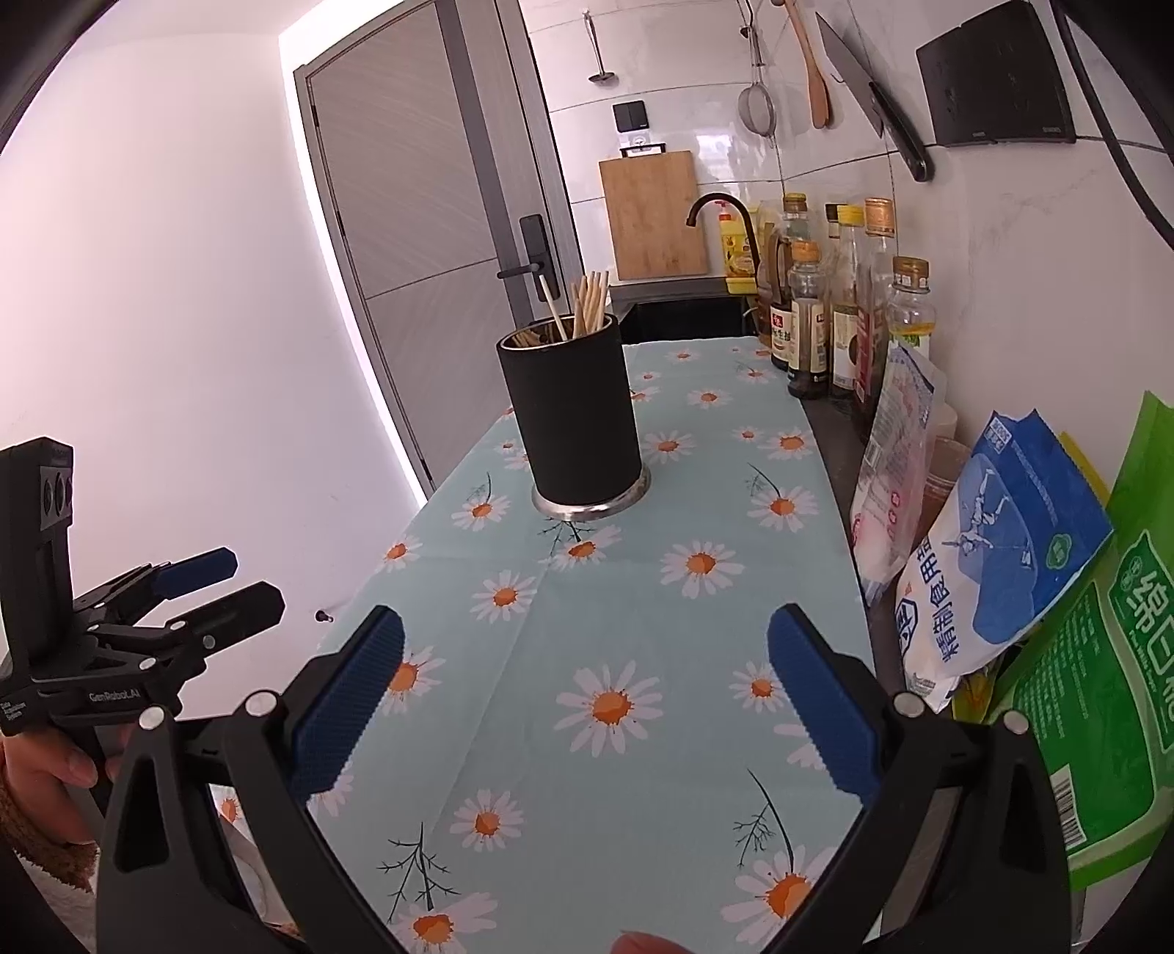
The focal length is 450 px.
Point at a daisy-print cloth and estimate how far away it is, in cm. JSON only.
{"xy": [585, 756], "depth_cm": 22.4}
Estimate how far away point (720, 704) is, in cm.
23.4
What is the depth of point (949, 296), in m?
0.258
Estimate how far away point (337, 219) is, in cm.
127.1
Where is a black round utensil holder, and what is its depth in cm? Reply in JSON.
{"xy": [569, 389], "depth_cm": 35.2}
